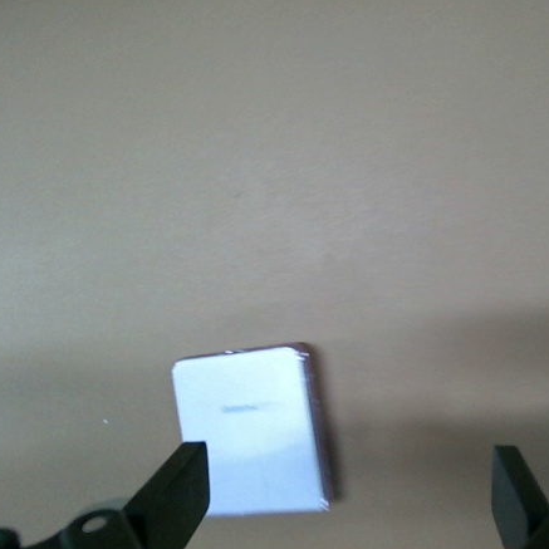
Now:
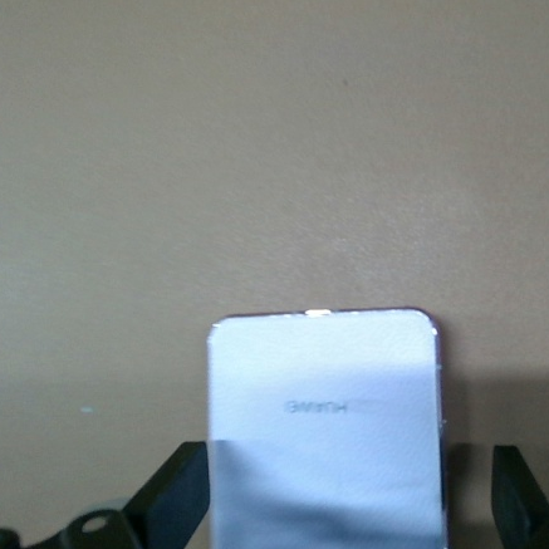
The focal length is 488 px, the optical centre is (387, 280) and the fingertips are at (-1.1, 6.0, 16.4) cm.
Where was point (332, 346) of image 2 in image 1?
[243, 372]
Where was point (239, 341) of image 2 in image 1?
[189, 373]
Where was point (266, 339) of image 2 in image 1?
[205, 371]
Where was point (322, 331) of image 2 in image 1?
[236, 364]
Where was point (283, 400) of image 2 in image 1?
[220, 406]
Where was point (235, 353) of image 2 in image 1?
[188, 382]
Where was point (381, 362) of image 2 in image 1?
[272, 379]
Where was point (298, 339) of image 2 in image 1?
[224, 370]
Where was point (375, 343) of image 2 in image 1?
[267, 369]
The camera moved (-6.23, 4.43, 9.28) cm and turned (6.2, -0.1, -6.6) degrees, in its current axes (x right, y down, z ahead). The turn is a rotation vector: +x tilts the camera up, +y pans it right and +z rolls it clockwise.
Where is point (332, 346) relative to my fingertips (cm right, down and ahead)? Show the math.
In image 1: (243, 372)
Lens distortion: small
Without the rotation = (243, 372) rotated by (-6.2, 0.1, 6.6) degrees = (227, 410)
Shift in x = 227 − 332 = -105 px
Pixels from centre = 227 − 387 = -160 px
Depth = (focal length × move right − pixels from centre × move ahead) / shift = (488 × (-6.23) − (-160) × 9.28) / (-105) = (-3040.24 − (-1484.8)) / (-105) = -1555.44 / (-105) = 14.8 cm
Right of the camera = (x − centre x) × depth / focal length = (332 − 387) × 14.8 / 488 = -1.7 cm
Down from the camera = (y − centre y) × depth / focal length = (346 − 280) × 14.8 / 488 = 2.0 cm
From the fingertips = (right, down, depth) − fingertips = (-1.7, 2.0, 14.8) − (-1.1, 6.0, 16.4) = (-0.6, -4.0, -1.6) cm
If I closed now, would that point be between the fingertips? no
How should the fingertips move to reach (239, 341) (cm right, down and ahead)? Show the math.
In image 1: (189, 373)
Lens distortion: small
Without the rotation = (189, 373) rotated by (-6.2, 0.1, 6.6) degrees = (172, 405)
Shift in x = 172 − 239 = -67 px
Pixels from centre = 172 − 387 = -215 px
Depth = (focal length × move right − pixels from centre × move ahead) / shift = (488 × (-6.23) − (-215) × 9.28) / (-67) = (-3040.24 − (-1995.2)) / (-67) = -1045.04 / (-67) = 15.6 cm
Right of the camera = (x − centre x) × depth / focal length = (239 − 387) × 15.6 / 488 = -4.7 cm
Down from the camera = (y − centre y) × depth / focal length = (341 − 280) × 15.6 / 488 = 1.9 cm
From the fingertips = (right, down, depth) − fingertips = (-4.7, 1.9, 15.6) − (-1.1, 6.0, 16.4) = (-3.6, -4.1, -0.8) cm
If I closed now, would that point be between the fingertips? no
